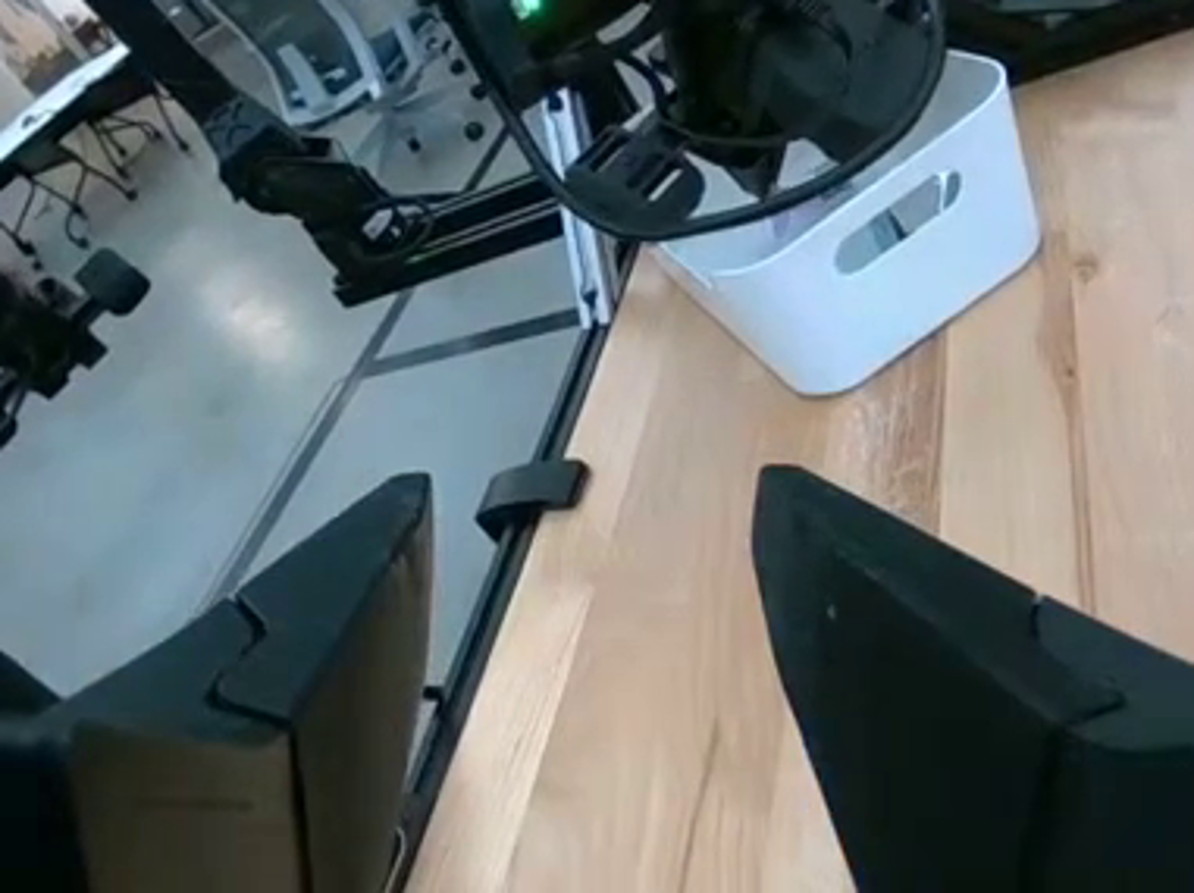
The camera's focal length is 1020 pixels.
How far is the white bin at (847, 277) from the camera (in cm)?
38.6
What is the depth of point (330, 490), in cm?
232.6
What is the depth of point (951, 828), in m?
0.069
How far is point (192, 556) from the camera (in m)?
2.457
